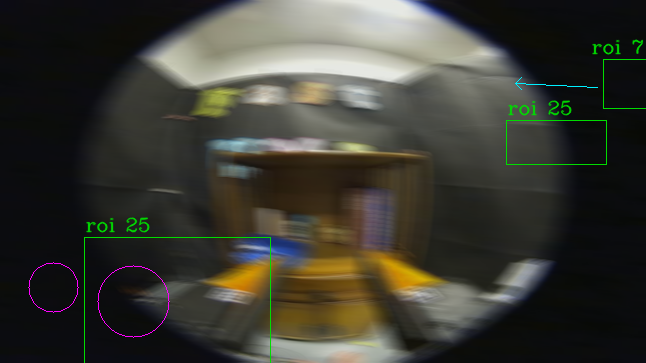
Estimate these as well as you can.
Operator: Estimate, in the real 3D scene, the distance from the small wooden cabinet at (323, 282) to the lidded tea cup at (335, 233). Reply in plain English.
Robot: Just about 10.8 inches.
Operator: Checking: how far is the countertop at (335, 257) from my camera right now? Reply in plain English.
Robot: It's roughly 20.8 inches from the lens.
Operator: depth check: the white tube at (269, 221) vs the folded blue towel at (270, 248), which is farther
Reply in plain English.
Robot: The white tube is more distant.
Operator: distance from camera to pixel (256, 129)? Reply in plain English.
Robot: Its depth is about 40.7 inches.
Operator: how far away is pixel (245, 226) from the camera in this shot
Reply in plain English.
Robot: About 20.8 inches from the camera.
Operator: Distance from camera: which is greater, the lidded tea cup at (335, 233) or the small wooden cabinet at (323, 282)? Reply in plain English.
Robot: The lidded tea cup.
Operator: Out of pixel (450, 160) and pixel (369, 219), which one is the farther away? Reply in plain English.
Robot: Looks like pixel (450, 160).
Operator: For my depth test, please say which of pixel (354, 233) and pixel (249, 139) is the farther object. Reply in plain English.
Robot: Pixel (249, 139) is more distant.
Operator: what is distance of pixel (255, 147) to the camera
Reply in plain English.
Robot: Its depth is about 40.7 inches.
